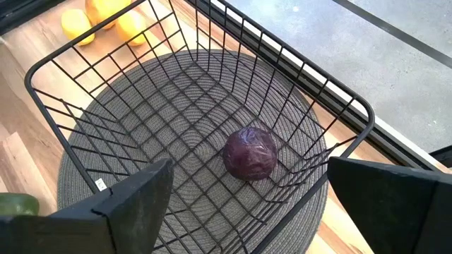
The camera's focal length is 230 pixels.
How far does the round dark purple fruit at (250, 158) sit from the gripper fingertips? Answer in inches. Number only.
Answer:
5.9
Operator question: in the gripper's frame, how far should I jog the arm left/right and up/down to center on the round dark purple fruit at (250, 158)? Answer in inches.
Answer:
0.4 right, 2.6 down
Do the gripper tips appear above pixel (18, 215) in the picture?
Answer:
yes
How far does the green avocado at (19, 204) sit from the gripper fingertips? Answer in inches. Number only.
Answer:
12.7
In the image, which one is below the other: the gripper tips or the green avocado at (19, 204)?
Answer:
the green avocado at (19, 204)
